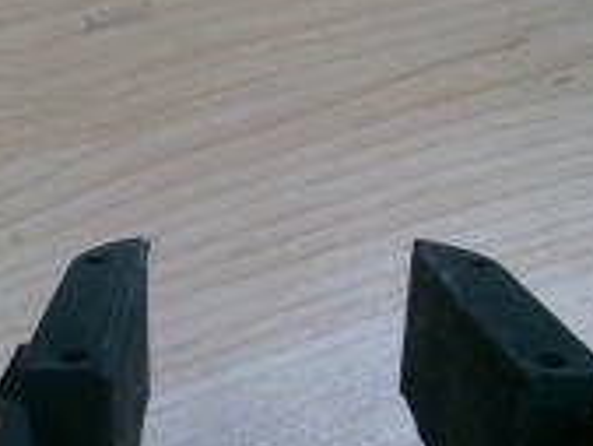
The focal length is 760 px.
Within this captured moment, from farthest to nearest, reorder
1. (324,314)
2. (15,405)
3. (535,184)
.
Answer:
(535,184) > (324,314) > (15,405)

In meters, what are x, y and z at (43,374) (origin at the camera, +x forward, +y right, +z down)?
(0.071, -0.025, 0.015)

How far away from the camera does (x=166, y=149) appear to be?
193 millimetres

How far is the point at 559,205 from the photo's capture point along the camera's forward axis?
19.0 cm

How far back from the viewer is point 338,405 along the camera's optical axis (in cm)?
14.8

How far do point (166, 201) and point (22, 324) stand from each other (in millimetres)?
46

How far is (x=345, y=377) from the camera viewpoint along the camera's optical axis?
15.2cm

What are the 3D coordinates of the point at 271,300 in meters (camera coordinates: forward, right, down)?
(0.164, -0.006, 0.017)

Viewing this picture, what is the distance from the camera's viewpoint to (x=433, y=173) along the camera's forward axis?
0.195 m

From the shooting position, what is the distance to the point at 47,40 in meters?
0.222

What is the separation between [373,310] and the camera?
164 mm

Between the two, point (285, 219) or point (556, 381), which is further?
point (285, 219)

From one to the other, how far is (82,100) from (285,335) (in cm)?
9.2

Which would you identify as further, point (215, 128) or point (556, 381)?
point (215, 128)

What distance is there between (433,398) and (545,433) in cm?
2.3

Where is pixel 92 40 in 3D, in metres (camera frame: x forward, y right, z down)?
(0.223, -0.061, -0.054)

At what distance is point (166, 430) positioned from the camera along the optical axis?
0.460 feet

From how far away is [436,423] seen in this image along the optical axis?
0.096 meters

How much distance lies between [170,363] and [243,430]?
0.021m

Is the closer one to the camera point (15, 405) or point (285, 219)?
point (15, 405)

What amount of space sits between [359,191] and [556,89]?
0.072 metres

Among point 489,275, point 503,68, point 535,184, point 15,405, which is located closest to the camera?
point 15,405
